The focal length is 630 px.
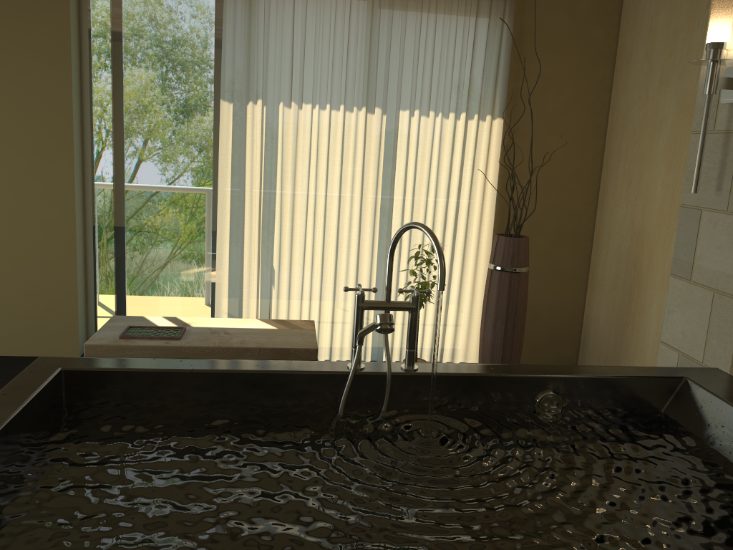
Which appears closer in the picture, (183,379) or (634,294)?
(183,379)

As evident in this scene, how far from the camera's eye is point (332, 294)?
4068 millimetres

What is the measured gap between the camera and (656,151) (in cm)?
352

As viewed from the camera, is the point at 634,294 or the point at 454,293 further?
the point at 454,293

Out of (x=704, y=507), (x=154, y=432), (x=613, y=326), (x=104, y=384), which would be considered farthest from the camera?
(x=613, y=326)

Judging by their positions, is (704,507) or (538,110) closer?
(704,507)

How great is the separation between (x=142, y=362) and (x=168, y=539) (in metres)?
0.72

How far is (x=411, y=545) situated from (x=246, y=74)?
10.2 feet

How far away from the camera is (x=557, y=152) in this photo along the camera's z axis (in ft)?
13.4

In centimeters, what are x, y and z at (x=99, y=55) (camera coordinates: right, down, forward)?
(-161, -126, 382)

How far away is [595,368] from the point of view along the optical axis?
2027mm

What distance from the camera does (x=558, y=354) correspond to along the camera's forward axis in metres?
4.36

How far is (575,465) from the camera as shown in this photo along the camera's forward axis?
5.32 feet

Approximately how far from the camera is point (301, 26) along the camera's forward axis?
3.73 metres

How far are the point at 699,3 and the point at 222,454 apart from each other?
124 inches

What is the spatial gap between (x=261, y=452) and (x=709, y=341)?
190 centimetres

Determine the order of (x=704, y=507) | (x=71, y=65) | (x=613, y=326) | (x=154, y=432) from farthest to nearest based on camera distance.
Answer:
(x=613, y=326) > (x=71, y=65) > (x=154, y=432) > (x=704, y=507)

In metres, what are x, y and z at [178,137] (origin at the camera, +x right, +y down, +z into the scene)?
(-1.17, -0.80, 3.96)

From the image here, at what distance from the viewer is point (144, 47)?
12.6 feet

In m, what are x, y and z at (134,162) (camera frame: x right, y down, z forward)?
(-1.45, -0.64, 3.96)

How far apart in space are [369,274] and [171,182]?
4.53 ft

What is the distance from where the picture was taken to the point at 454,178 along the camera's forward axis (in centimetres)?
399

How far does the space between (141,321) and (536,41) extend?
9.44ft
